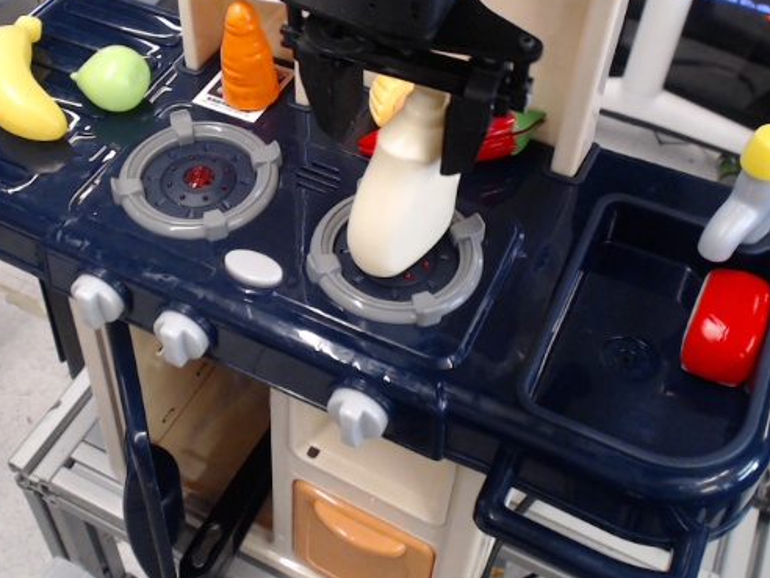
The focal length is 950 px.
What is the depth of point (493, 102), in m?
0.35
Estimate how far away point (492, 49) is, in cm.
33.6
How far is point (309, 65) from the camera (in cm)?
37.1
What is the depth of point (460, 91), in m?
0.35
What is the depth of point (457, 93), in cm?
34.8
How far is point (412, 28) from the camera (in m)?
0.34
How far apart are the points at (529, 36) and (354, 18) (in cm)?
6.4
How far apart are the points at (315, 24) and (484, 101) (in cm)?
7.2
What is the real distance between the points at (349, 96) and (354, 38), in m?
0.04
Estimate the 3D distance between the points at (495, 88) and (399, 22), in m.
0.04
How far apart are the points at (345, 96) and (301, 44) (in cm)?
4.1
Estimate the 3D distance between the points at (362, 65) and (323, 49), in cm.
1.7
